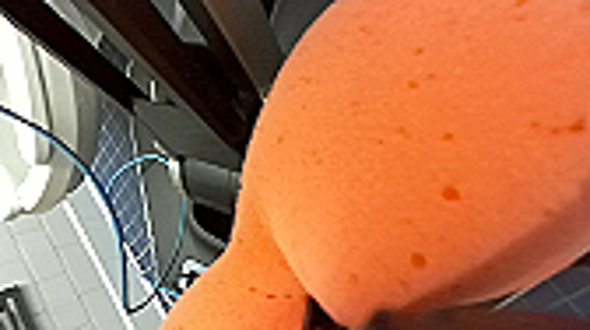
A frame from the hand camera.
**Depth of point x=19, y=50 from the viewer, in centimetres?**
Its depth is about 40.5 cm.

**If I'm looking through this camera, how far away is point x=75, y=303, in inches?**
36.0 in.

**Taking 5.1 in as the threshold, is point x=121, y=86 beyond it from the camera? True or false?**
True

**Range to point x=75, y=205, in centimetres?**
I'd estimate 109.2 cm.

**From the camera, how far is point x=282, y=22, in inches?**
Point x=282, y=22 sits about 16.9 in away.

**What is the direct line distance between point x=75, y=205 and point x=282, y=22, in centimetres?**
About 105.7 cm.

